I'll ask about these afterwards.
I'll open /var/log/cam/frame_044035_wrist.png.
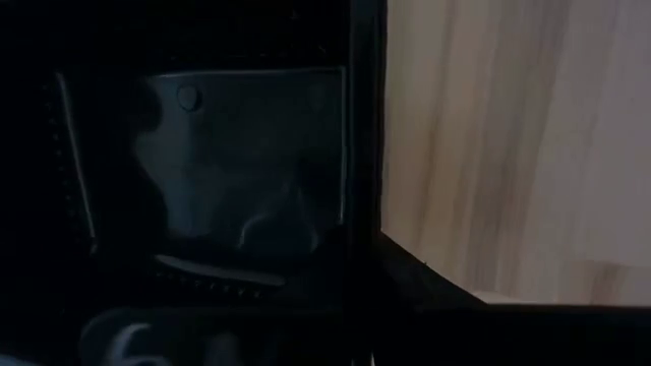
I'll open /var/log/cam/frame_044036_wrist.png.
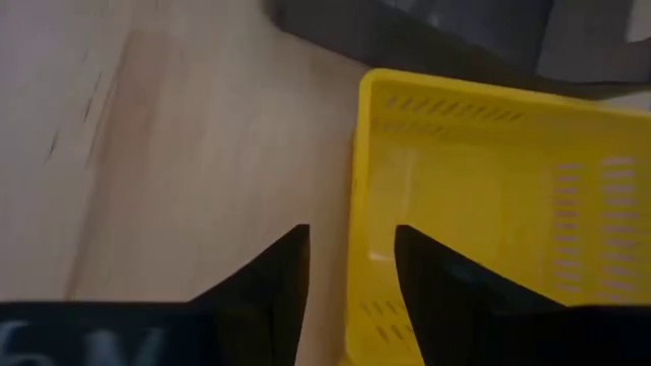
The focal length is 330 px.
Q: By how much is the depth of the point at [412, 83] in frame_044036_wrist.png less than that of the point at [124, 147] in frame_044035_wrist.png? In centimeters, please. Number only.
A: 6.7
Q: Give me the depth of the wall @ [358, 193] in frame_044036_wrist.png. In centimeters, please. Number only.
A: 13.2
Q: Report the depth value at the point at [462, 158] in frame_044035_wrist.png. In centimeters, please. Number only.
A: 16.8
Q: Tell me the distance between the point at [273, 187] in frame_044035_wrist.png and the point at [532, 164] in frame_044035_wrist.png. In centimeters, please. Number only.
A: 13.9
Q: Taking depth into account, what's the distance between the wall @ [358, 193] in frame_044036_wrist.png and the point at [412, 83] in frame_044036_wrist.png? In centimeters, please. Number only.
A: 5.6
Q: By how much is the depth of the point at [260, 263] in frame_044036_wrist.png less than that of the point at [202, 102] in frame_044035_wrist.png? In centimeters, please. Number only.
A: 12.1
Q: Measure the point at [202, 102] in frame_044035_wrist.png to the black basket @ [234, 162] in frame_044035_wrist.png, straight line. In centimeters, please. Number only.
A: 4.0
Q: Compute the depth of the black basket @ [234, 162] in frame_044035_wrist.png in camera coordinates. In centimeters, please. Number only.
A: 20.0
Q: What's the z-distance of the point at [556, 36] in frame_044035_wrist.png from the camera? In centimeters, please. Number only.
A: 15.0
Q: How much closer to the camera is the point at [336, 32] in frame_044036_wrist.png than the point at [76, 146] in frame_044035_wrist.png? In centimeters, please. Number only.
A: 3.6
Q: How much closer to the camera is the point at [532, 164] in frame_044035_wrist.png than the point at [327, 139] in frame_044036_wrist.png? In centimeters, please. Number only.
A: 2.7
